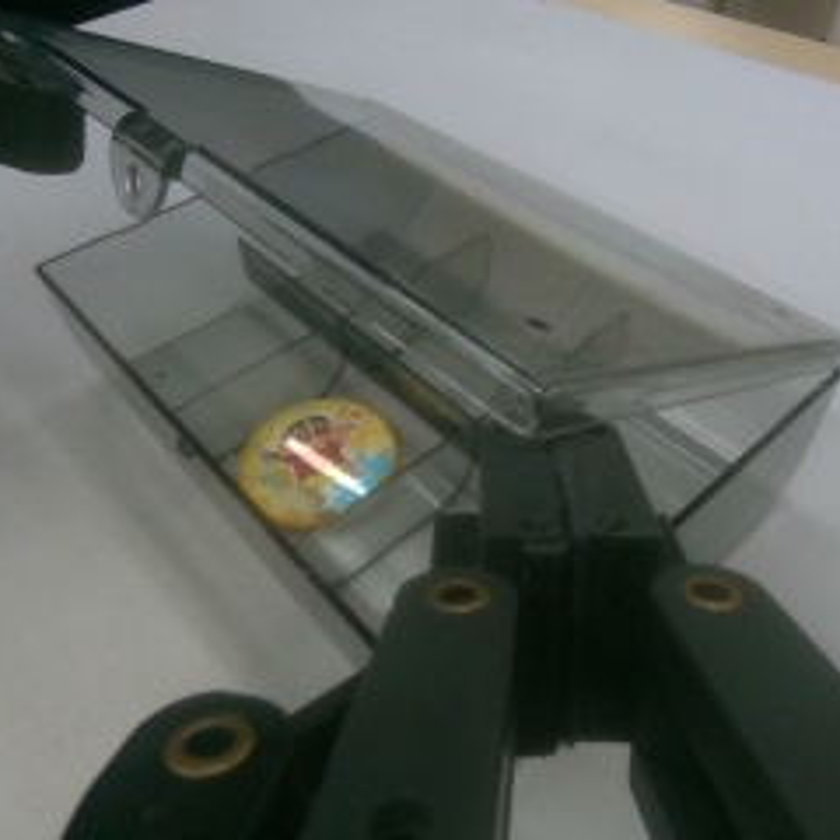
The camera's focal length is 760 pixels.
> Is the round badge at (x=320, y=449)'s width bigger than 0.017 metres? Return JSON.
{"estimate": true}
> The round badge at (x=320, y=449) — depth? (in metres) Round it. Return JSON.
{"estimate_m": 0.21}
